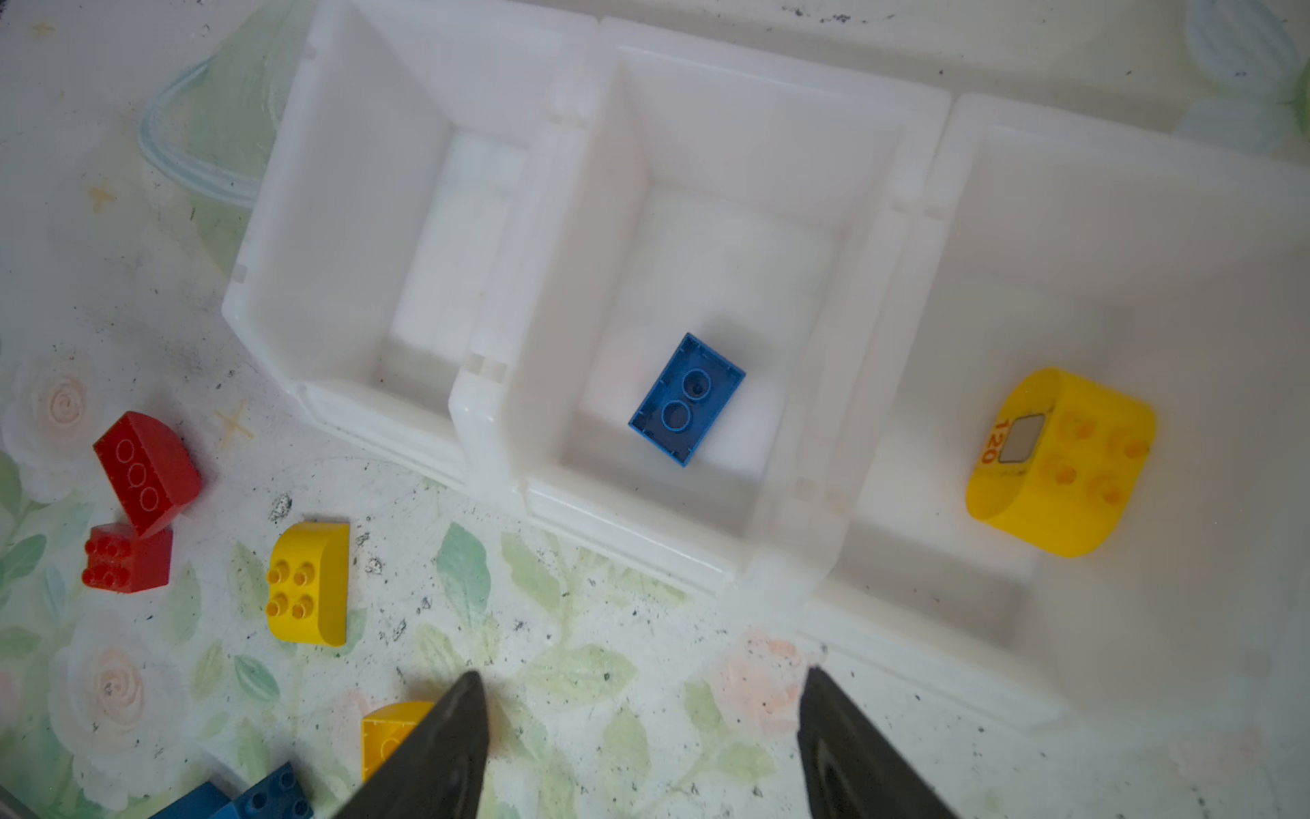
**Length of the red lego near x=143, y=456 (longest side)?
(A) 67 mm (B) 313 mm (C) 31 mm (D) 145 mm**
A

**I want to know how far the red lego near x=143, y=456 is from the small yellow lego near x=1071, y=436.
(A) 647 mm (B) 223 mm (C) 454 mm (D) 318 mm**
C

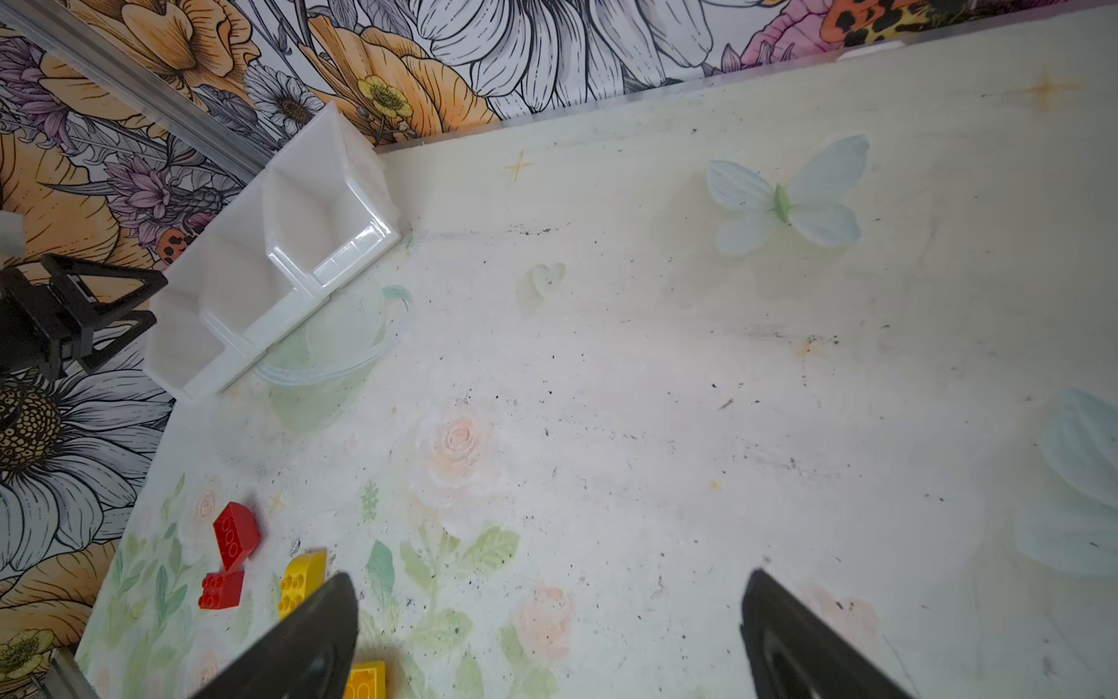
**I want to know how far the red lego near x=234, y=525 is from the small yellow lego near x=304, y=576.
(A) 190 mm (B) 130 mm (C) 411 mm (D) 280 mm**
B

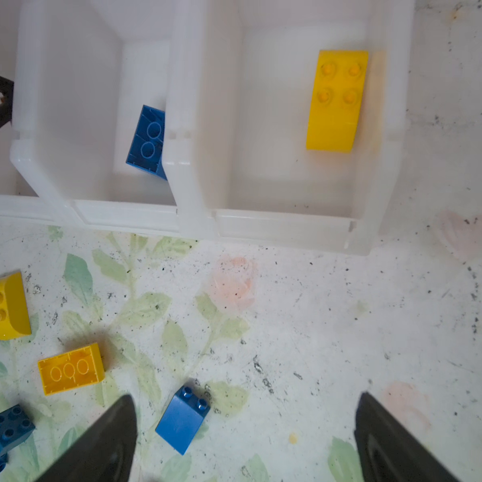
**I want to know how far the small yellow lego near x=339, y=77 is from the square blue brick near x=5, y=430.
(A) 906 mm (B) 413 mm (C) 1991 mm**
B

